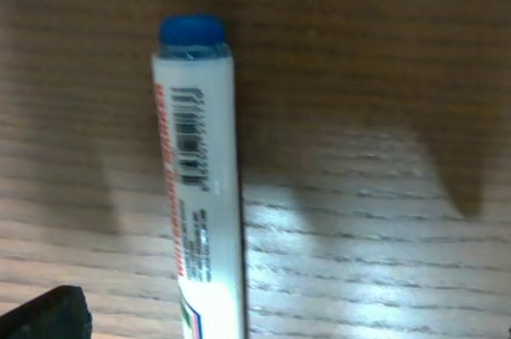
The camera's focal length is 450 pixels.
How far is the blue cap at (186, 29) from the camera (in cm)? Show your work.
Real span ≈ 1.2 cm
Edges: (160, 29), (224, 29)
Span in the image = 224 − 160 = 64 px
Depth = focal length × real span ÷ span in the image = 450 × 1.2 ÷ 64 = 8.4 cm
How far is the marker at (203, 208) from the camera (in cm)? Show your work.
Real span ≈ 1.4 cm
Edges: (171, 210), (239, 207)
Span in the image = √((239 − 171)² + (210 − 207)²) = 68 px
Depth = focal length × real span ÷ span in the image = 450 × 1.4 ÷ 68 = 9.3 cm
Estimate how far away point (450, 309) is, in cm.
12.2
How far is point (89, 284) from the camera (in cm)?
11.9
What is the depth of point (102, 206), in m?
0.11
